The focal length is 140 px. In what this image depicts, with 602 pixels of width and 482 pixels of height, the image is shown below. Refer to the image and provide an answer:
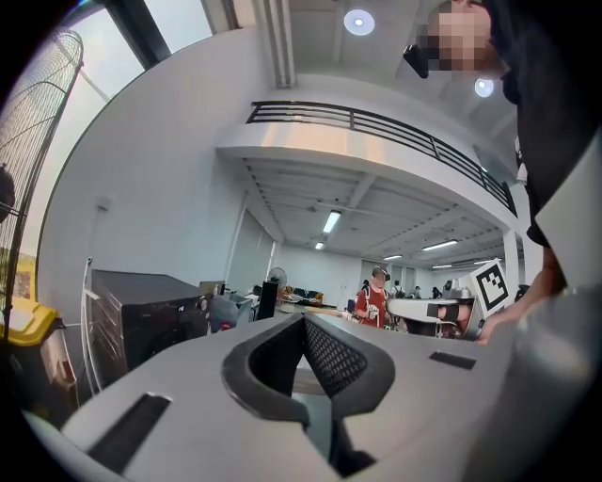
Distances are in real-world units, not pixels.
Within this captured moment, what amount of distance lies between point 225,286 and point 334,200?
104.44 inches

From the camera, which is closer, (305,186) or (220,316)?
(220,316)

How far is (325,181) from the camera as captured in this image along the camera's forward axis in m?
2.254

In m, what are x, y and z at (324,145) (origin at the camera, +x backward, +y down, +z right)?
(-1.387, -1.085, 0.262)

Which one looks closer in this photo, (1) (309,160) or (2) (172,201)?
(2) (172,201)

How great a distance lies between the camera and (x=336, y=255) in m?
6.287

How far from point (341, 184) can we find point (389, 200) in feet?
3.320

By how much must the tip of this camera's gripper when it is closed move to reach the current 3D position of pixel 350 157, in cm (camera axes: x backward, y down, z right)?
(-126.0, -98.7, 53.7)

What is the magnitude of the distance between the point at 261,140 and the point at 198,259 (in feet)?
5.452

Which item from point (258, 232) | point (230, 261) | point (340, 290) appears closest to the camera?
point (230, 261)

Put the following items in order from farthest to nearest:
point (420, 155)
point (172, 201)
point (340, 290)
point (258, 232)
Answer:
point (340, 290) > point (258, 232) > point (420, 155) > point (172, 201)

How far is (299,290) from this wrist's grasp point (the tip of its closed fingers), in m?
6.399

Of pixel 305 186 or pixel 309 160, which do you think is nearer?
pixel 309 160

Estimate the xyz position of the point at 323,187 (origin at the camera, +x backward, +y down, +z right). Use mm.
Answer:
(-2464, -1003, 411)

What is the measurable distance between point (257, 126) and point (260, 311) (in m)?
3.446

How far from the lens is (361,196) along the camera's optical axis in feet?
6.979

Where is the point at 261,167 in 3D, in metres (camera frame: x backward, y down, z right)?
(-2.143, -1.256, -0.635)

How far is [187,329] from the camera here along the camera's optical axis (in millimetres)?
596

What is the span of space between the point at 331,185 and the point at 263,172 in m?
1.208

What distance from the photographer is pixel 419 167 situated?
4.328ft

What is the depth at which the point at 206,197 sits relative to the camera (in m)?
1.543

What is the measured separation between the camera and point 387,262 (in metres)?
6.238

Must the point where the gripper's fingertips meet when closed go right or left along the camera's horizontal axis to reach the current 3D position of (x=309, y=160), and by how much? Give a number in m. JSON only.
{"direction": "right", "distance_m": 0.104}

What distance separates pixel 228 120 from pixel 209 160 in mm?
689

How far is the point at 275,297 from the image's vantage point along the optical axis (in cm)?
318.0

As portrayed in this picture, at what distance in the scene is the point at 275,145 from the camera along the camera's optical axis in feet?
4.620

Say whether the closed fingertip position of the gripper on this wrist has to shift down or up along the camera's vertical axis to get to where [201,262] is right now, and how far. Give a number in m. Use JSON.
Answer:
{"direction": "down", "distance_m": 0.201}
